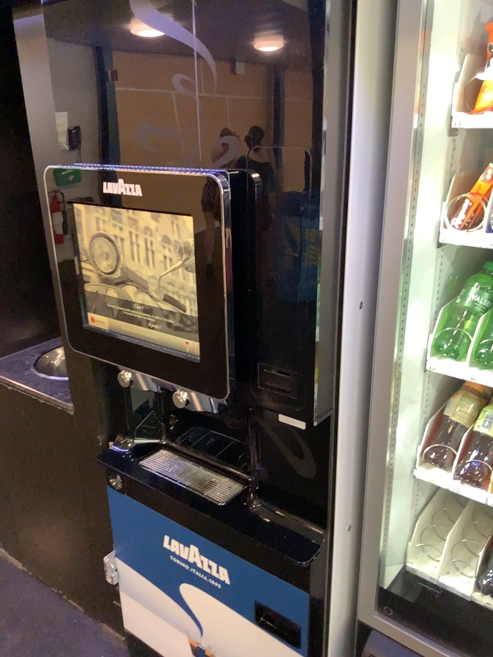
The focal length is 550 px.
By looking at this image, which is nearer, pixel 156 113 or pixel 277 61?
pixel 277 61

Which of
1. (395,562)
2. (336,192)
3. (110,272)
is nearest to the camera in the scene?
(336,192)

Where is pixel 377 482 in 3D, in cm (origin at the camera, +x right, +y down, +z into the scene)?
(27, 33, 113)

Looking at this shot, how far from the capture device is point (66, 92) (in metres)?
1.14

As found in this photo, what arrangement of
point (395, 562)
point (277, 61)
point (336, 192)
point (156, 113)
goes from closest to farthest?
point (277, 61) → point (336, 192) → point (156, 113) → point (395, 562)

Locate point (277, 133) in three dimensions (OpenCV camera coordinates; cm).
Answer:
(5, -30, 86)

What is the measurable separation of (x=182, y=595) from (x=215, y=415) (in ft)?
1.82

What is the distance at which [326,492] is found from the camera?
3.63ft

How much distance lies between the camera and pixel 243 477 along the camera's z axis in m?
1.27

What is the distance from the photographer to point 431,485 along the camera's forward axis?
4.33 feet

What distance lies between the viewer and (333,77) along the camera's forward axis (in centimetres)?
83

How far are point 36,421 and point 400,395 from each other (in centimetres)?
112

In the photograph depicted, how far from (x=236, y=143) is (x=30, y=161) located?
3.66ft

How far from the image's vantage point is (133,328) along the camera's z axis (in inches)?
45.8

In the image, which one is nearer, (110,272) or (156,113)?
(156,113)

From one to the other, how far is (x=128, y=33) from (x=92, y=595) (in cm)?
170

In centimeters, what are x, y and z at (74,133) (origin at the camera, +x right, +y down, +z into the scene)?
(-36, -40, 116)

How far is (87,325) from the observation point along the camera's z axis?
1.23 meters

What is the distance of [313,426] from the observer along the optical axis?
3.47 ft

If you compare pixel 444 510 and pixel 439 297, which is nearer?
pixel 439 297

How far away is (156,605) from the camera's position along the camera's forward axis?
4.89 feet

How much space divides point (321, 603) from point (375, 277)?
0.75 meters

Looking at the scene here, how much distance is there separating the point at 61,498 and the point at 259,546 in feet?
2.81
